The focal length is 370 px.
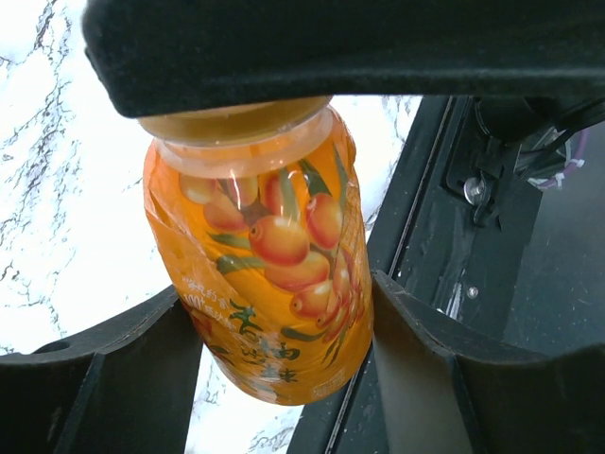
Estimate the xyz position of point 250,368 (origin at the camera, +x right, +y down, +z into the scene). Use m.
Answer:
(-0.016, 0.041, 0.111)

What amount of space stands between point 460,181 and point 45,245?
354 mm

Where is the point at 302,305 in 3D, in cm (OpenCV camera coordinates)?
(-0.1, 1.8, 9.0)

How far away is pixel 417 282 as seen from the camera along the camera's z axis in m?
0.337

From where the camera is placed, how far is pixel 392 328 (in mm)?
106

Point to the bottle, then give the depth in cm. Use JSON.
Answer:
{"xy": [266, 274], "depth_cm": 8.4}

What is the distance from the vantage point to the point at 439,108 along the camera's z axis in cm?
37.5

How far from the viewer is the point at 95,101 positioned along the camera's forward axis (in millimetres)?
282

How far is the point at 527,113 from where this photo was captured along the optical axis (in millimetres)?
327

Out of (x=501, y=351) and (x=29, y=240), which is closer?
(x=501, y=351)

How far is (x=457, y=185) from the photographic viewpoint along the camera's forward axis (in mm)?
358

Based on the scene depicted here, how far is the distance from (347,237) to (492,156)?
13.24 inches

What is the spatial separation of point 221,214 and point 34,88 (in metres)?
0.286

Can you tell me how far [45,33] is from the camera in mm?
281

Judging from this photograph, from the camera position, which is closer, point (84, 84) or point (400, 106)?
point (84, 84)

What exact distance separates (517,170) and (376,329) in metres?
0.331

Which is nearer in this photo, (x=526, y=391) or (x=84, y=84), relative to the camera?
(x=526, y=391)

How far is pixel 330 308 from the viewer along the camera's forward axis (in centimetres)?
9.6
